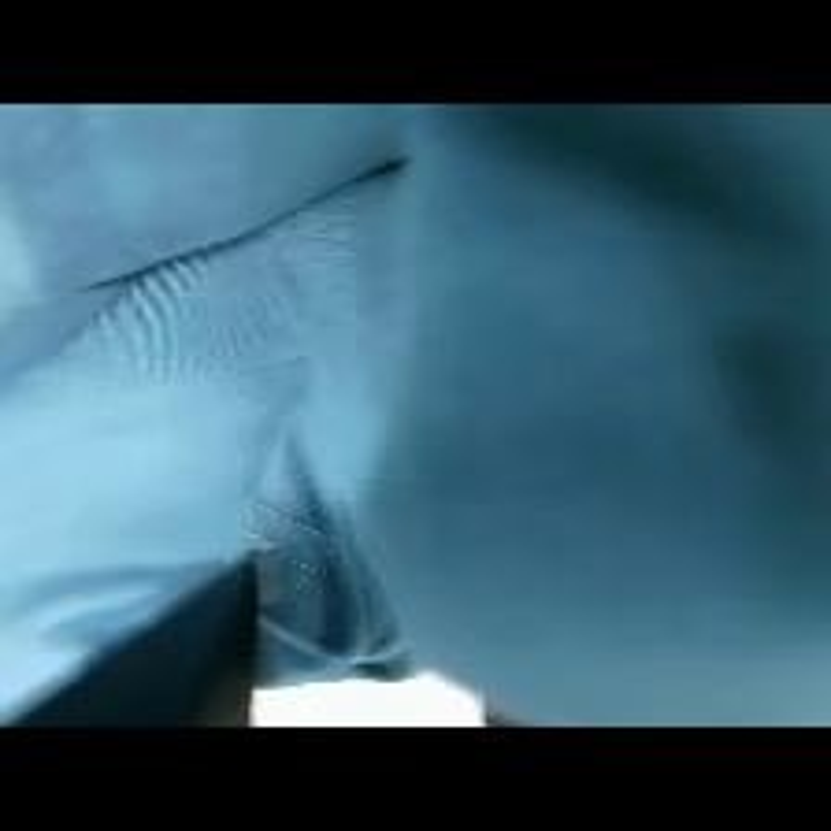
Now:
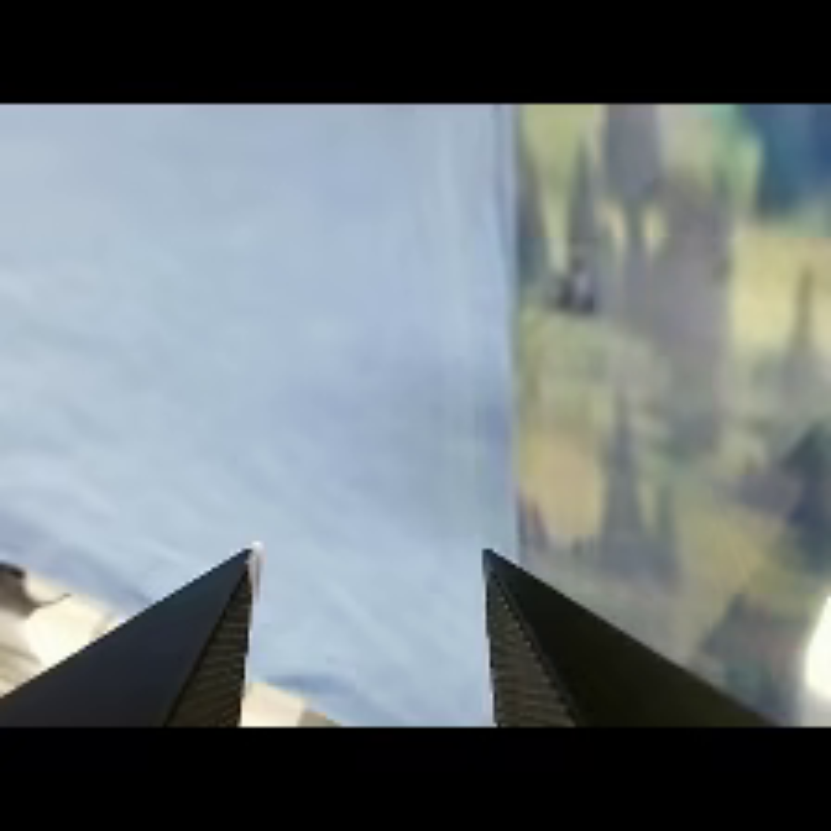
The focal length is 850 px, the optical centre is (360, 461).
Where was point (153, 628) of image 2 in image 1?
on the gripper
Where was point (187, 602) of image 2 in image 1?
on the gripper
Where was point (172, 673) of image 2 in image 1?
on the gripper
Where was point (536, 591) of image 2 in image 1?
on the gripper
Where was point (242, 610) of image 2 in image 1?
on the gripper
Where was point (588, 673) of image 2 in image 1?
on the gripper
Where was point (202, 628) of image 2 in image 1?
on the gripper
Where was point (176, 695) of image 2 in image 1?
on the gripper
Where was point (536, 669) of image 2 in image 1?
on the gripper
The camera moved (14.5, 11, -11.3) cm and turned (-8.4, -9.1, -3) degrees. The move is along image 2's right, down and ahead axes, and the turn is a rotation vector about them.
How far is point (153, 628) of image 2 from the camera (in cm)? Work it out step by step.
Same point in image 1: it moves with the camera, so can't triangulate
Estimated depth ≈ 15.1 cm
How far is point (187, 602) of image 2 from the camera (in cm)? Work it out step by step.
Same point in image 1: it moves with the camera, so can't triangulate
Estimated depth ≈ 16.4 cm
